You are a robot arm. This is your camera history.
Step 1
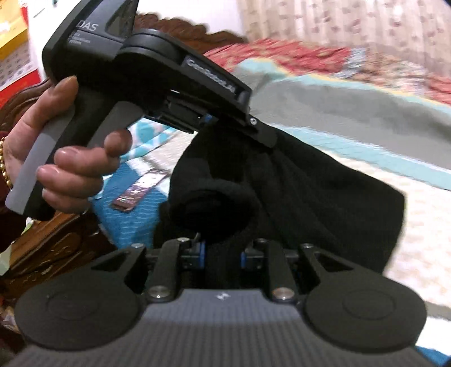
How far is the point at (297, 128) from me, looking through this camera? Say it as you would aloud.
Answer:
fifty-three centimetres
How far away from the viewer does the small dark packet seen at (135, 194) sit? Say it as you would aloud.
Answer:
forty-one centimetres
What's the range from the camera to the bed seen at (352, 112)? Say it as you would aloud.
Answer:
fifty-two centimetres
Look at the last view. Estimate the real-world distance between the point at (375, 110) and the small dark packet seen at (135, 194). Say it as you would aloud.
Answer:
sixty-seven centimetres
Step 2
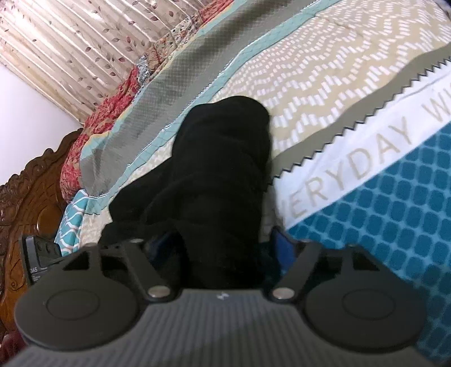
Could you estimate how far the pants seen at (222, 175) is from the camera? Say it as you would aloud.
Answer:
fourteen centimetres
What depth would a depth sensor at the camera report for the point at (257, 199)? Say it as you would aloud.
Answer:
fourteen centimetres
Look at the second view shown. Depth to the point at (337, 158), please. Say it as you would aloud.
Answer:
thirteen centimetres
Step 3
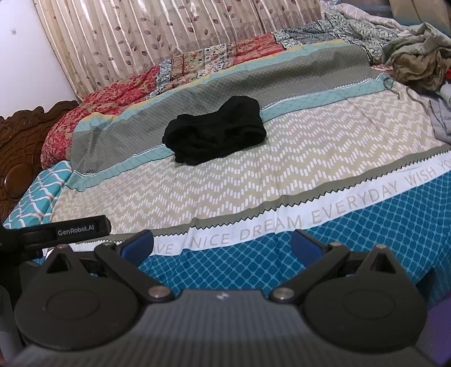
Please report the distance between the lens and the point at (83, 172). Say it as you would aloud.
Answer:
eighty centimetres
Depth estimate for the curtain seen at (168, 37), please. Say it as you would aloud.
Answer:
one hundred thirteen centimetres
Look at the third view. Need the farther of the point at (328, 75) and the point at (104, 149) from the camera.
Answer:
the point at (104, 149)
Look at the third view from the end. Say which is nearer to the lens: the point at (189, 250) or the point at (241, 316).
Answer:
the point at (241, 316)
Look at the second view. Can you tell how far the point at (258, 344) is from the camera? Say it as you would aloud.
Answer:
four centimetres
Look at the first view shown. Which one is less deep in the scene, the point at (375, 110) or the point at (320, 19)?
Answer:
the point at (375, 110)
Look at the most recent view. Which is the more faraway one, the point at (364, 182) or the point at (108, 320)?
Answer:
the point at (364, 182)
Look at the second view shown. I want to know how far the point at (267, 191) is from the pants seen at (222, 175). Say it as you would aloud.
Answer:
four centimetres
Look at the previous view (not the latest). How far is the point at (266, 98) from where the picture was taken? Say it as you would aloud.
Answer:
twenty-four centimetres
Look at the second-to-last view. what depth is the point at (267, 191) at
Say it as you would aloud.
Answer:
sixteen centimetres
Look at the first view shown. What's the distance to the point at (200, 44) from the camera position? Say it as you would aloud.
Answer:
one hundred nine centimetres
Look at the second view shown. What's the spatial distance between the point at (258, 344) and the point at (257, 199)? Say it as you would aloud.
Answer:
eleven centimetres
